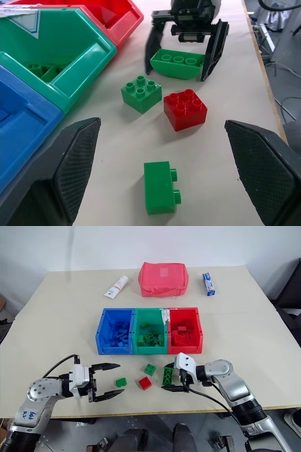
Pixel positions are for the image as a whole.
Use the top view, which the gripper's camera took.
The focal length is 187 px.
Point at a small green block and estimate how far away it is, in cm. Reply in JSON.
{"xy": [160, 193], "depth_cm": 12.5}
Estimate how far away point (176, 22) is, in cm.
24.2
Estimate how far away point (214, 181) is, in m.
0.142
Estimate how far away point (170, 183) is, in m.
0.129
